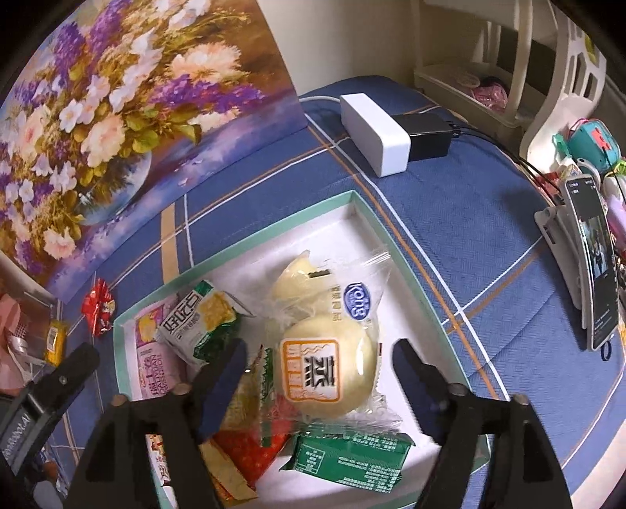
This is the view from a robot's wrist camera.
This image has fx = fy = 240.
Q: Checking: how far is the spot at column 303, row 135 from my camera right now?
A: I'd estimate 27.3 cm.
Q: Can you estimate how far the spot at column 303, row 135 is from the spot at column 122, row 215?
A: The distance is about 28.4 cm.
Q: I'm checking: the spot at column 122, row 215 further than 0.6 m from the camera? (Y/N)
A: N.
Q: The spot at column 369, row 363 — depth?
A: That's 9.9 cm.
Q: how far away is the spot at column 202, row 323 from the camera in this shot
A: Its depth is about 16.5 cm.
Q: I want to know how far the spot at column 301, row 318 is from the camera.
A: Estimated at 10.5 cm.
